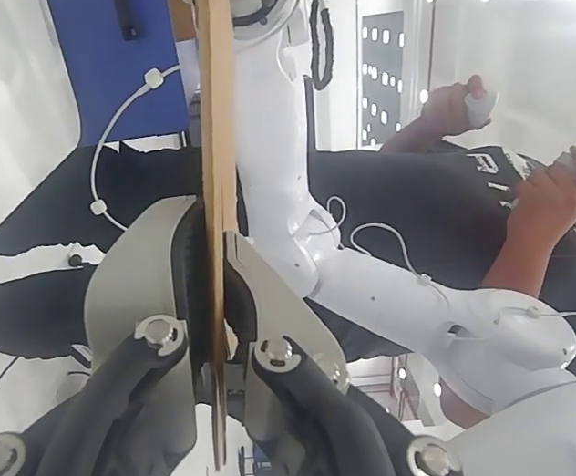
**Question:** At what distance from the camera does the cardboard at (x=213, y=125) appear?
Options: 4.6 inches | 10.1 inches
**Answer:** 4.6 inches

**Question:** Which one is more distant from the lens: the surface at (x=268, y=302) or the surface at (x=539, y=312)?
Options: the surface at (x=268, y=302) | the surface at (x=539, y=312)
**Answer:** the surface at (x=539, y=312)

**Question:** From this vantage point, how far off is the surface at (x=382, y=12)?
Options: 282.3 inches | 401.9 inches
**Answer:** 282.3 inches

**Question:** I want to know how far the surface at (x=448, y=454) is from the camera.
Options: 1.9 inches | 3.1 inches
**Answer:** 3.1 inches

**Question:** Where along the depth axis is the surface at (x=528, y=41), counting from the camera?
Options: 111.7 inches | 53.6 inches | 484.4 inches | 232.6 inches
**Answer:** 232.6 inches

